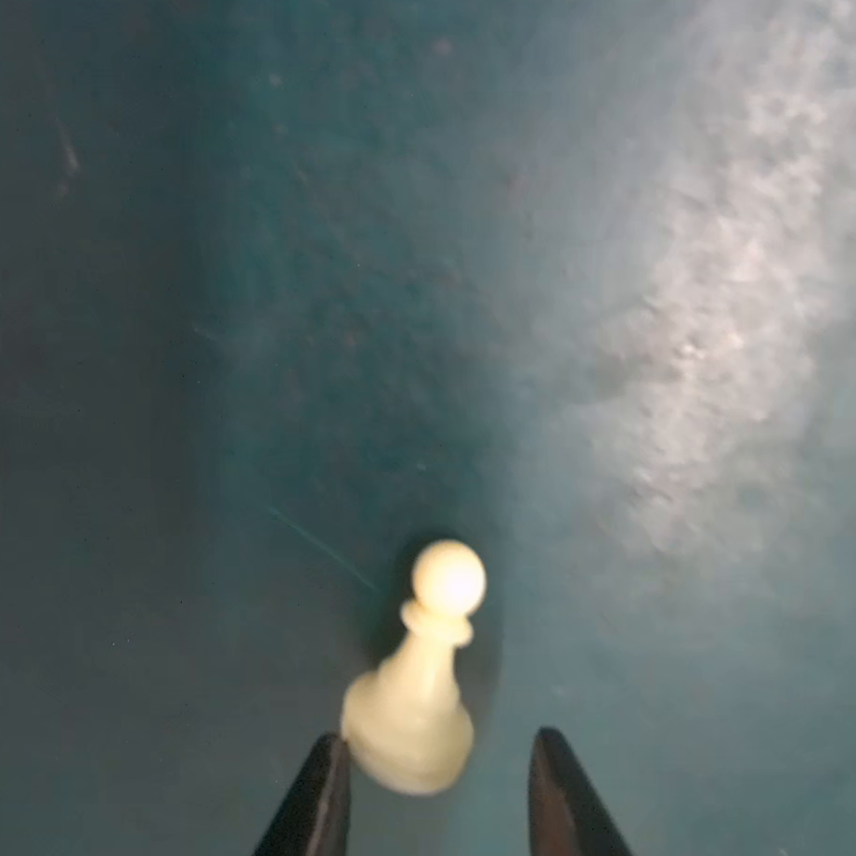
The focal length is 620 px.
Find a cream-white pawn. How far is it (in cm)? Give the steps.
Location: (407, 724)
Endpoints: (402, 793), (422, 552)
Apparent size = sqrt((422 - 402)**2 + (793 - 552)**2) = 242 px
Physical size ~ 3.7 cm
Distance from the camera = focal length * physical size / apparent size = 620 * 3.7 / 242 = 9.5 cm
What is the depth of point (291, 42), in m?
0.08
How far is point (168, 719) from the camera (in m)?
0.11
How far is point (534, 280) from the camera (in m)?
0.09
